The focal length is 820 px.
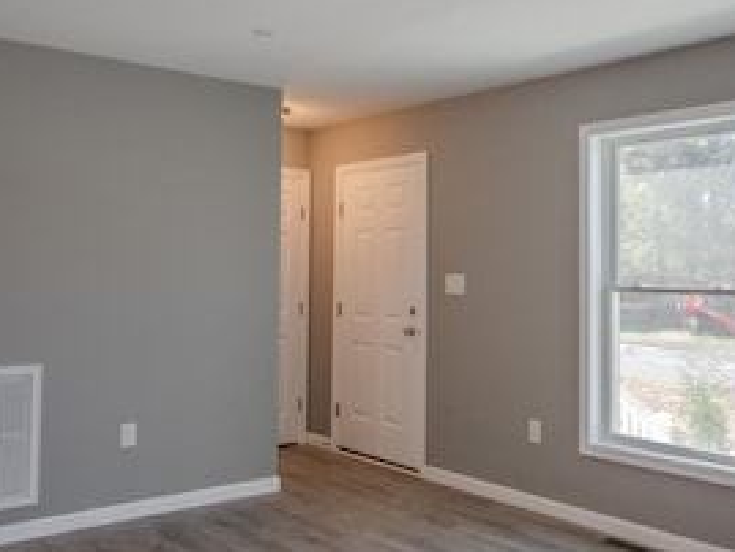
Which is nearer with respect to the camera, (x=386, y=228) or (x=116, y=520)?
(x=116, y=520)

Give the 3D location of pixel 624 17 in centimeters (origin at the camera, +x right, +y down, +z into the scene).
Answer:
(117, -117, 358)

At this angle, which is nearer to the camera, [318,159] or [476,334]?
[476,334]

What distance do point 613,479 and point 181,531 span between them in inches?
90.2

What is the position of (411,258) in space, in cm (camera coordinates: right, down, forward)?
(31, -13, 563)

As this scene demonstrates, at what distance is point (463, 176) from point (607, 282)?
1.25m

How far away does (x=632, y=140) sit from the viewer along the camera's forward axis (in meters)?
4.37

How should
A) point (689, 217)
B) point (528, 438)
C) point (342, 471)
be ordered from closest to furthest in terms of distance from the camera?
1. point (689, 217)
2. point (528, 438)
3. point (342, 471)

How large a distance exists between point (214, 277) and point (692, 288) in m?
2.74

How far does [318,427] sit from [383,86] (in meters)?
2.87

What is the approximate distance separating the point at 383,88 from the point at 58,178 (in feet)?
6.51

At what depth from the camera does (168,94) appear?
15.8ft

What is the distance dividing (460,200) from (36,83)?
2.56 metres

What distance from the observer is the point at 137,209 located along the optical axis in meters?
4.73

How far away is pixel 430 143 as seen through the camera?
5484 millimetres

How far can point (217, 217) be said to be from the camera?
5.05 metres

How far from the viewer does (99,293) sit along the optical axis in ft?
15.2

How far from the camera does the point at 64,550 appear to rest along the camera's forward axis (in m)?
4.21

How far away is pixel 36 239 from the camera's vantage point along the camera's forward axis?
14.4ft

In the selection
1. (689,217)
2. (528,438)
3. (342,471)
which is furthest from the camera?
(342,471)

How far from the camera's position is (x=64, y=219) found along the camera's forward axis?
4484mm

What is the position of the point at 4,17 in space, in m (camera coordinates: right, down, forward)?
(-1.70, -1.22, 3.91)

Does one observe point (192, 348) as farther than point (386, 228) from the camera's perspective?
No
